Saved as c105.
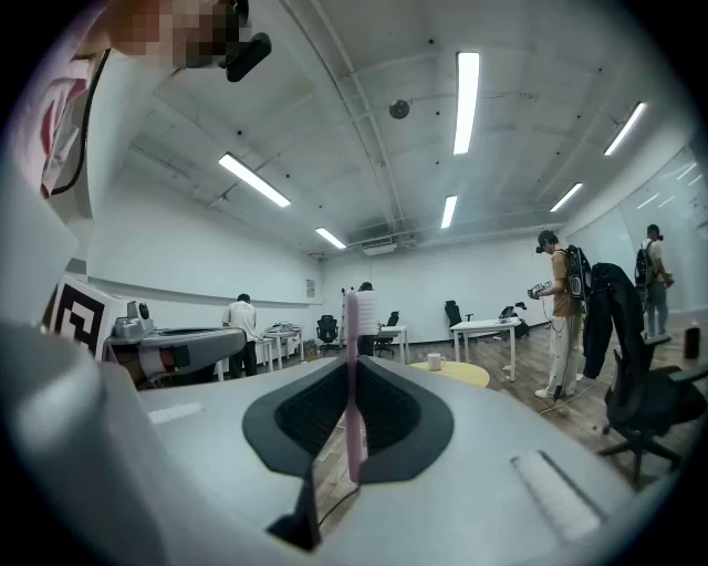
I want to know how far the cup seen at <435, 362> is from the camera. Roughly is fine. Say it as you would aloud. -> three feet
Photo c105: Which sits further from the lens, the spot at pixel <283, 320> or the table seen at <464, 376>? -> the spot at pixel <283, 320>
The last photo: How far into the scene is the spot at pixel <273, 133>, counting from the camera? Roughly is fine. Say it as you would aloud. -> five feet
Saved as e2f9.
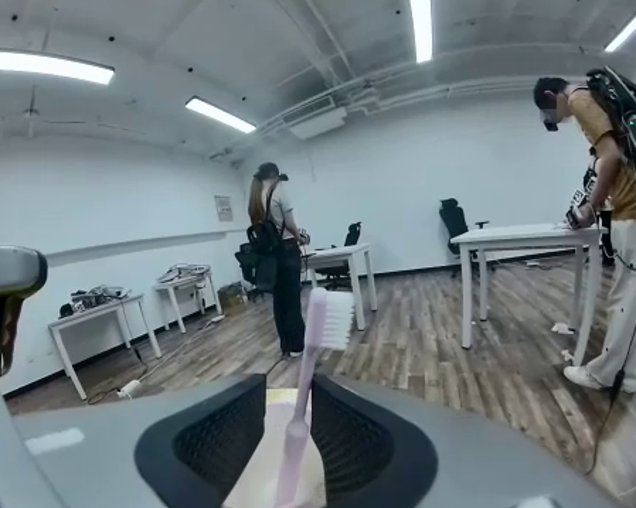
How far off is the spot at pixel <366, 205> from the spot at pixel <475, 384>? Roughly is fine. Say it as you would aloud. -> ten feet
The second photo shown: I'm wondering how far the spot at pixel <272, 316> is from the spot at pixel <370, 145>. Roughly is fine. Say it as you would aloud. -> ten feet
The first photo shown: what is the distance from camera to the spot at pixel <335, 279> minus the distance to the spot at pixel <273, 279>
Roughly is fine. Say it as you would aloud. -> six feet
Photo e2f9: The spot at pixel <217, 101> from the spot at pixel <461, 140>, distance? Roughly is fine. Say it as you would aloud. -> twelve feet
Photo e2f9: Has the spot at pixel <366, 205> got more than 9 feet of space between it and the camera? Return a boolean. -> true
